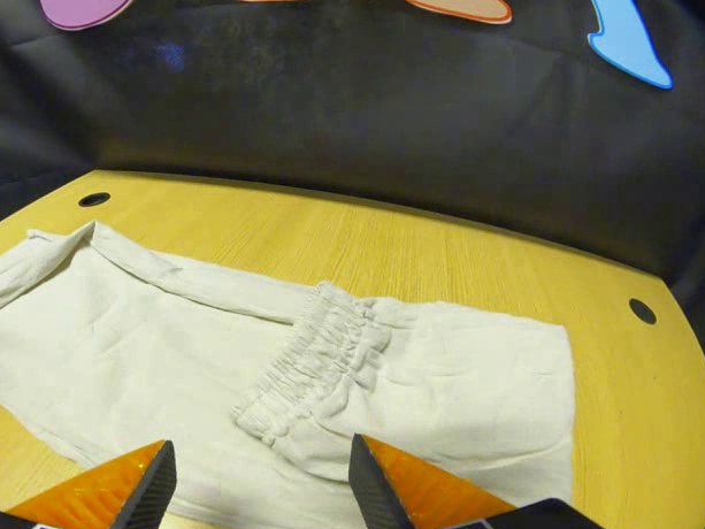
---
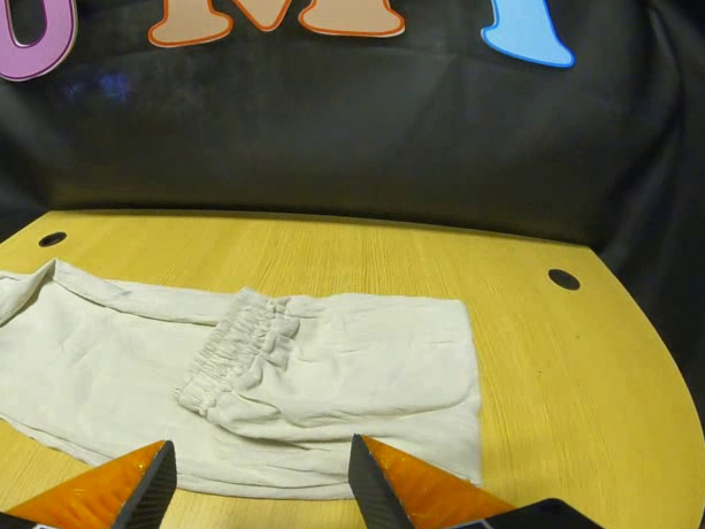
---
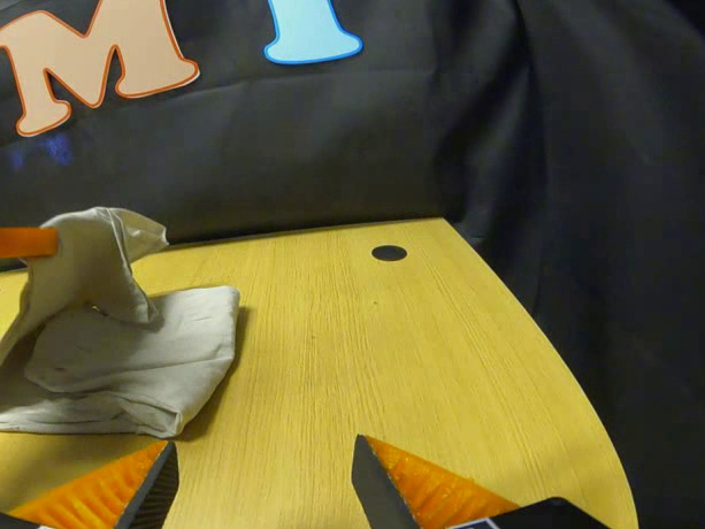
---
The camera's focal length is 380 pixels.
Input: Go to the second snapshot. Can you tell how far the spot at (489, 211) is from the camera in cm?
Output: I'd say 60.9 centimetres.
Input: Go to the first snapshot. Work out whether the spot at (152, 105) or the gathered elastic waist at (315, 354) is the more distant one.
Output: That would be the spot at (152, 105).
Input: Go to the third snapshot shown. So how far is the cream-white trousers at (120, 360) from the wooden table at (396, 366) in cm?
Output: It's about 28.9 centimetres.
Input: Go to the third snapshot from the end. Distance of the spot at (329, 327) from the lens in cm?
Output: 24.6 centimetres or so.
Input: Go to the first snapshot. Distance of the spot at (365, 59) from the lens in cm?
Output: That's 42.3 centimetres.
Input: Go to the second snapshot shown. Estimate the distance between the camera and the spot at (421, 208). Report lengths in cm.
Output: Its depth is about 62.2 centimetres.
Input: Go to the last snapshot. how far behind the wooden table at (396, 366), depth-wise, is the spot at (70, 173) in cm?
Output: By about 18.9 centimetres.
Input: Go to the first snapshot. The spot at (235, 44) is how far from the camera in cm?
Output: Its depth is about 42.2 centimetres.
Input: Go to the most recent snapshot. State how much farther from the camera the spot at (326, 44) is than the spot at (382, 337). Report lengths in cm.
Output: 11.3 centimetres.
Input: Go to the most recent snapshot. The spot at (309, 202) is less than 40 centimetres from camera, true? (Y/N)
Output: N
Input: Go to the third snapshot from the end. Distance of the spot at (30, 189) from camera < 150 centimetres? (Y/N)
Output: Y
